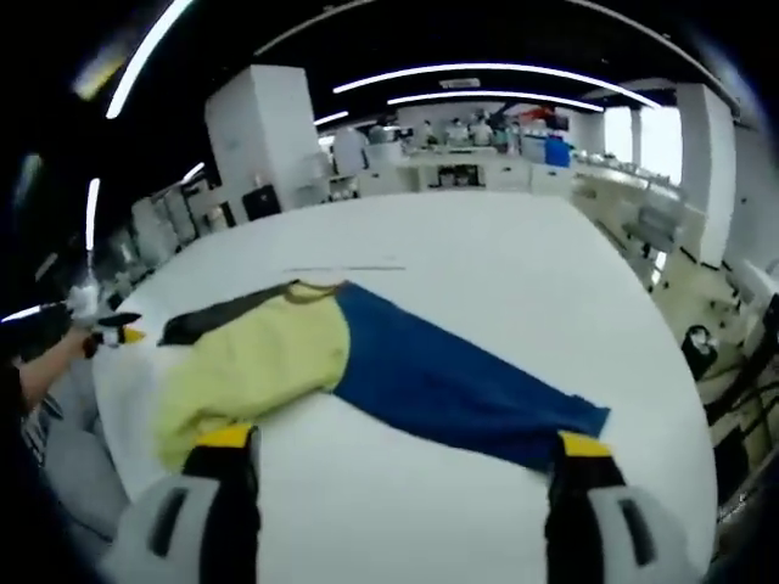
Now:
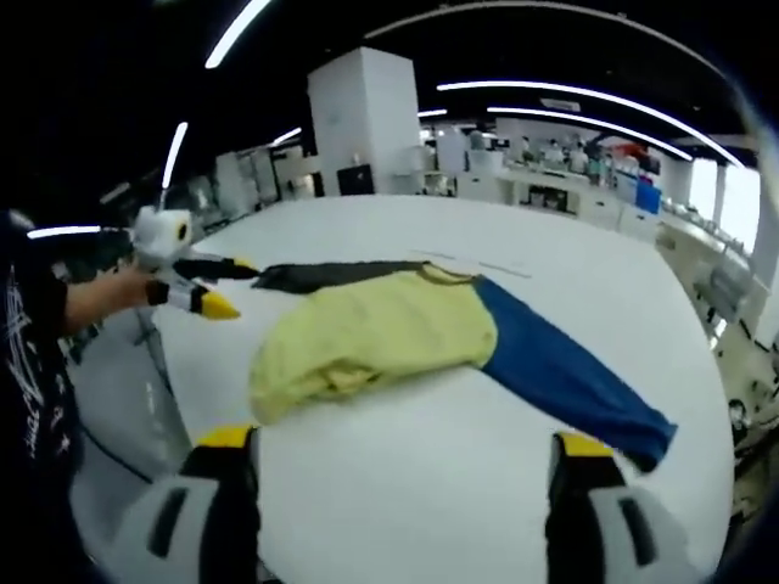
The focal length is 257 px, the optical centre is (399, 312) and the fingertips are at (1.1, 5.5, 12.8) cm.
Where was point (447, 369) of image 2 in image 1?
[300, 398]
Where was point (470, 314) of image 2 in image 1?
[326, 331]
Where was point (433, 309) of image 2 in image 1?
[293, 334]
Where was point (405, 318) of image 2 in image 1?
[264, 351]
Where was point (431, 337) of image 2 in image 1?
[285, 366]
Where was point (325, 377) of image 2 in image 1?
[196, 428]
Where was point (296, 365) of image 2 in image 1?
[176, 420]
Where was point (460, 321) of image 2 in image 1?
[314, 342]
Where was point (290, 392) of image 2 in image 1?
[176, 446]
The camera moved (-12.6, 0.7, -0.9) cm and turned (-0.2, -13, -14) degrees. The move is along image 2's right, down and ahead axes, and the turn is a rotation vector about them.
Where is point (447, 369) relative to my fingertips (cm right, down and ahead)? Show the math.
Same point in image 1: (300, 398)
Lens distortion: too large to triangulate
Depth ≈ 28.2 cm
Right of the camera ≈ 5.4 cm
Down from the camera ≈ 6.4 cm
Offset = (right, down, depth) - fingertips = (5.4, 6.4, 28.2) - (1.1, 5.5, 12.8) = (4.3, 0.9, 15.4) cm
Between the fingers? no
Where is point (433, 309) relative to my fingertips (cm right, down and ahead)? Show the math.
Same point in image 1: (293, 334)
Lens distortion: too large to triangulate
Depth ≈ 36.3 cm
Right of the camera = (x - centre x) × depth / focal length = (433 - 399) × 36.3 / 257 = 4.8 cm
Down from the camera = (y - centre y) × depth / focal length = (309 - 312) × 36.3 / 257 = -0.4 cm
Offset = (right, down, depth) - fingertips = (4.8, -0.4, 36.3) - (1.1, 5.5, 12.8) = (3.7, -5.9, 23.5) cm
Between the fingers? no
